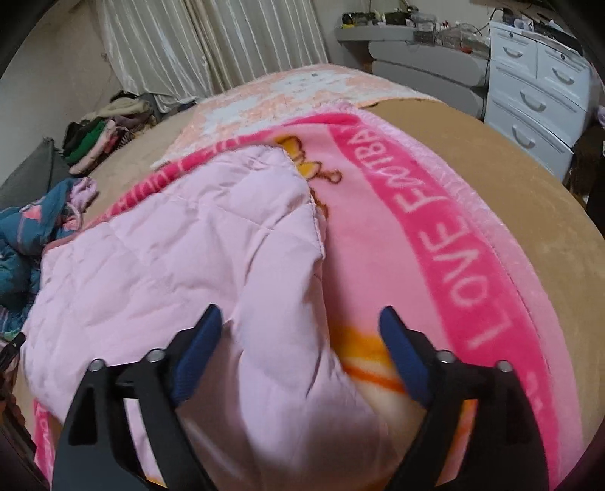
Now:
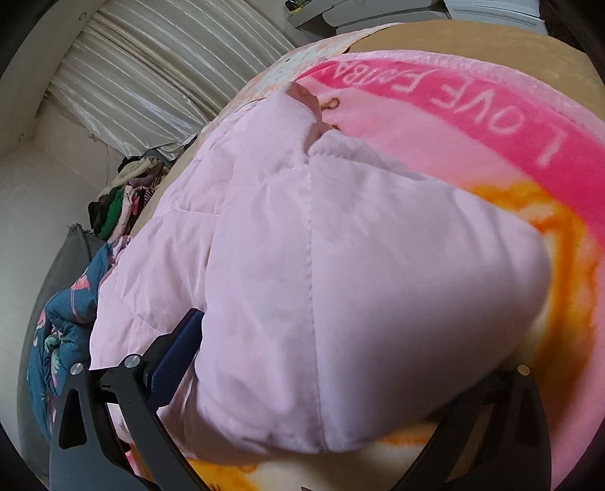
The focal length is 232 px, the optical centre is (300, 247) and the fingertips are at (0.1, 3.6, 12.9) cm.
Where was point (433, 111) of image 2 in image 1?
[416, 247]
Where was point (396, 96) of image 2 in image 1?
[394, 208]
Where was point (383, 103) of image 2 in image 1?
[380, 209]
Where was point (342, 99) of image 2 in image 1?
[345, 178]
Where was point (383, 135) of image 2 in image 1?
[366, 248]
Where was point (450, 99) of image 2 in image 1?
[437, 242]
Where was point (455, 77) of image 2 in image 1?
[455, 220]
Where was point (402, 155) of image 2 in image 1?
[371, 284]
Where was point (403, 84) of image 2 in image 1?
[406, 199]
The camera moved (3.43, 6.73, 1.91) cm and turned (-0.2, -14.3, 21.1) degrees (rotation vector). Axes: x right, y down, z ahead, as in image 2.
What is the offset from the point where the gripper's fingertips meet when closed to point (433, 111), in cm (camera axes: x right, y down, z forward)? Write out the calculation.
Same point in image 1: (416, 247)
Lens distortion: too large to triangulate
Depth by eye ≈ 14.6 cm
Right of the camera ≈ 11.1 cm
Down from the camera ≈ -11.5 cm
From the fingertips = (right, down, depth) - fingertips = (11.1, -11.5, 14.6) - (0.1, 3.6, 12.9) = (11.0, -15.1, 1.7) cm
Would the fingertips close on that exact spot? no
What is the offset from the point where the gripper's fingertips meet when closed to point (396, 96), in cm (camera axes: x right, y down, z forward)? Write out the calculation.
Same point in image 1: (394, 208)
Lens distortion: too large to triangulate
Depth by eye ≈ 18.2 cm
Right of the camera ≈ 9.6 cm
Down from the camera ≈ -15.3 cm
From the fingertips = (right, down, depth) - fingertips = (9.6, -15.3, 18.2) - (0.1, 3.6, 12.9) = (9.5, -18.9, 5.3) cm
Would the fingertips close on that exact spot? no
